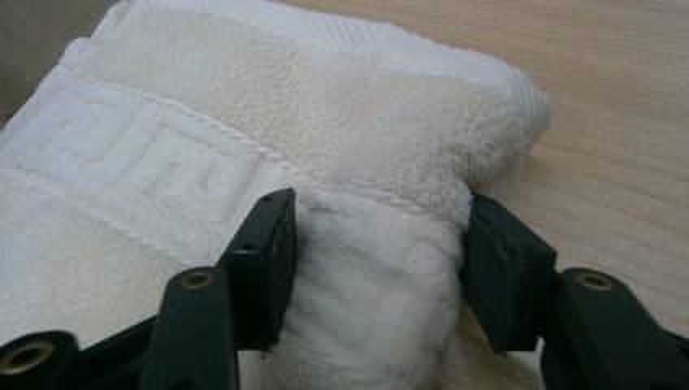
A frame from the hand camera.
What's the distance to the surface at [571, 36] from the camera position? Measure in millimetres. 142 mm from the camera.
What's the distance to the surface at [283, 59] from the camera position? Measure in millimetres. 108 mm from the camera.
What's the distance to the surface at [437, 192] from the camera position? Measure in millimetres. 76 mm from the camera.
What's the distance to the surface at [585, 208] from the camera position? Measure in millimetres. 110 mm from the camera.
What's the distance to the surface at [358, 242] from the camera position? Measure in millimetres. 79 mm from the camera.
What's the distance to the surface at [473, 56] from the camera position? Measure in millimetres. 98 mm from the camera.
